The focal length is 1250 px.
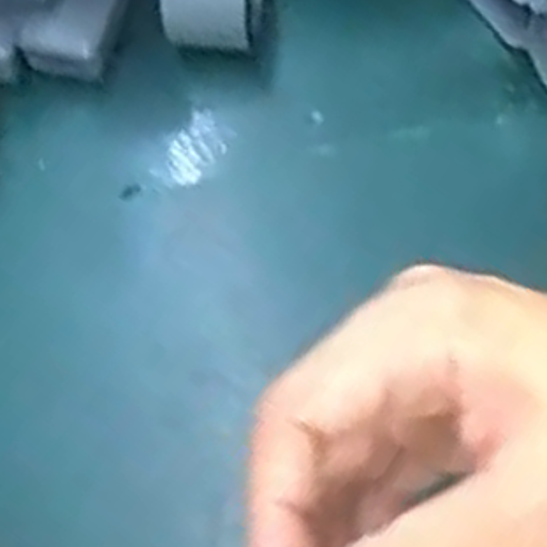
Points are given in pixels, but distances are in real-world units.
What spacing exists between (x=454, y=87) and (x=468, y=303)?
183 millimetres

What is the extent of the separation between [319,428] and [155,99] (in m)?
0.20

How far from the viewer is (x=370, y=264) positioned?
441 mm

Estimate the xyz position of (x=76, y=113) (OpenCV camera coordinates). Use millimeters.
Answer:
(-73, -59, 461)

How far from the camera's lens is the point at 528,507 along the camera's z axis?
280mm

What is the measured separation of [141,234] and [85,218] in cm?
2.1

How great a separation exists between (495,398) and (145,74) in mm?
227

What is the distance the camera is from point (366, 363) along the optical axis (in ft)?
0.94

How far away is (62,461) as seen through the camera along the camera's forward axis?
417 mm

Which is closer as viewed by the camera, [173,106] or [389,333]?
[389,333]

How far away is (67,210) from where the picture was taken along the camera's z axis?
449mm

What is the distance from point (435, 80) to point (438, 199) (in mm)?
46

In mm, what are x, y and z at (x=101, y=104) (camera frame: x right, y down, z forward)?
(-64, -63, 461)

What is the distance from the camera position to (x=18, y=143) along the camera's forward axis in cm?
46.1

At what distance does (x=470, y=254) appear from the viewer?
0.44 m

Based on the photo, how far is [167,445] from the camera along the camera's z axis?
1.385 ft

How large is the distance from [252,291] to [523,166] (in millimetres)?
105

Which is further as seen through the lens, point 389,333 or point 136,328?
point 136,328

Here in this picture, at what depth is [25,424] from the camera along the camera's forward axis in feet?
1.38

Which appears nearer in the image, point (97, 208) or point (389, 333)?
point (389, 333)

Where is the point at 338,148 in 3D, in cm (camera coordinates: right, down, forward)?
(2.4, -4.5, 45.2)
